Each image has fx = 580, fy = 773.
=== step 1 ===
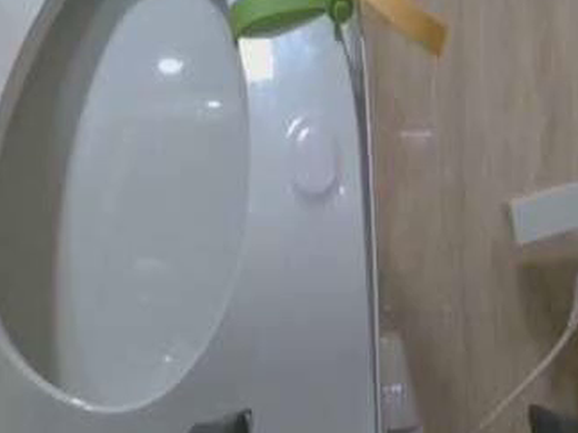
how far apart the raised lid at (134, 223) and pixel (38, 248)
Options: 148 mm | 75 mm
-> 75 mm
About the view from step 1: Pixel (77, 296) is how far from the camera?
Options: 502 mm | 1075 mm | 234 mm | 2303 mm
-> 502 mm
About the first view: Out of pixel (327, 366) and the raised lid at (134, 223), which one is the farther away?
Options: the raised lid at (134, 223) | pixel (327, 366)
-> the raised lid at (134, 223)
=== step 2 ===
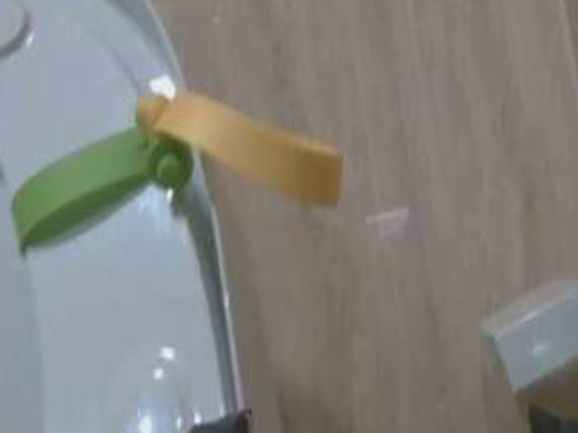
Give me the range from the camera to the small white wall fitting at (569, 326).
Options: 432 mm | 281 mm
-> 432 mm
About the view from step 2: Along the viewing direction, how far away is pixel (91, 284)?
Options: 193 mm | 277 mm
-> 277 mm
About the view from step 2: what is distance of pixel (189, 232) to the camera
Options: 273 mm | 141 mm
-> 273 mm
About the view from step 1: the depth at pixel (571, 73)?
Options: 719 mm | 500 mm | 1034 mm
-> 719 mm
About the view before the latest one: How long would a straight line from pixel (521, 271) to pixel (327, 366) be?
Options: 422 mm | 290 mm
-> 422 mm
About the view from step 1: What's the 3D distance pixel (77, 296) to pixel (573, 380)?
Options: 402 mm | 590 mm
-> 590 mm
